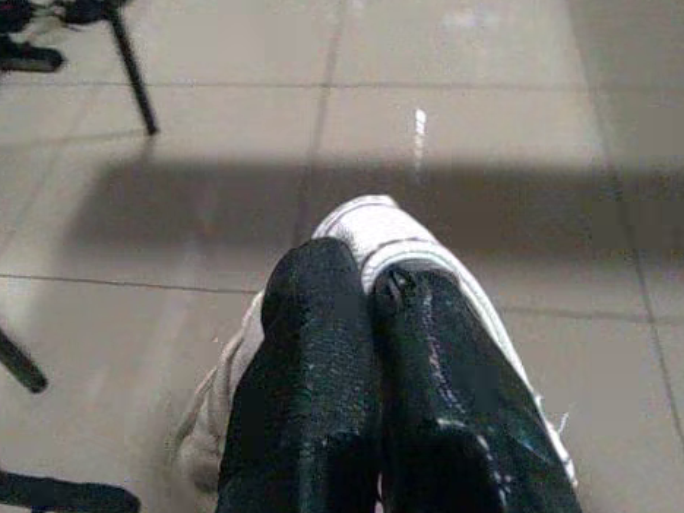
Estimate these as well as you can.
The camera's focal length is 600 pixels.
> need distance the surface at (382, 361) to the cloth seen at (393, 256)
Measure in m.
0.020
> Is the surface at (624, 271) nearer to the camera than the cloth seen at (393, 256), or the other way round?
cloth seen at (393, 256)
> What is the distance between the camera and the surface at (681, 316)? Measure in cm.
87.8
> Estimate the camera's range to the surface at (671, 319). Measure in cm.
87.5
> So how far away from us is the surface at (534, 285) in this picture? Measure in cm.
90.9
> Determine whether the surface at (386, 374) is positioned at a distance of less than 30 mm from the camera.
nope
